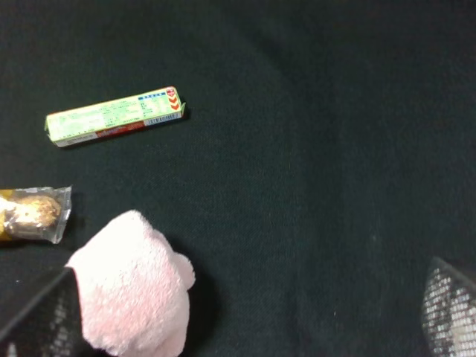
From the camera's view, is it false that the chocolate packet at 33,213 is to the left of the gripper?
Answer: No
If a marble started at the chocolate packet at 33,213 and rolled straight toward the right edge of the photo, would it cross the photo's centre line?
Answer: Yes
